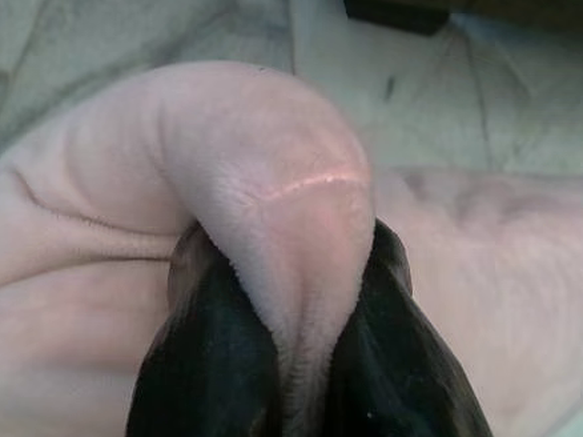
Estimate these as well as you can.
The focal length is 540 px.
How much farther than the spot at (206,125) is the spot at (92,147) from the camera?
=> 2.6 centimetres
Which is closer to the camera if you compare the spot at (60,377) and the spot at (365,93)?
=> The spot at (60,377)
camera to the spot at (377,7) distance pls
=> 73.2 centimetres
At what distance from the camera does the spot at (136,111) appear?
=> 9.5 centimetres
